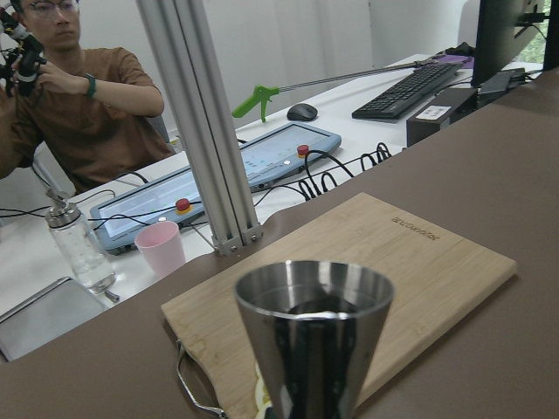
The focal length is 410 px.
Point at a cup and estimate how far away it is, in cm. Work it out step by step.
Location: (158, 242)
Opposite edges: (144, 258), (179, 236)
Apparent span = √((179 − 144)² + (258 − 236)²) = 41 px
Physical span ≈ 6.9 cm
Distance = focal length × physical span ÷ apparent span = 410 × 6.9 ÷ 41 = 69.0 cm
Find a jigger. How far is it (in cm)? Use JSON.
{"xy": [293, 327], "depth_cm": 15.3}
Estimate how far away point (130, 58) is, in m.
1.348
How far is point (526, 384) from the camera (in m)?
0.339
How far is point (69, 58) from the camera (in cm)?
128.0
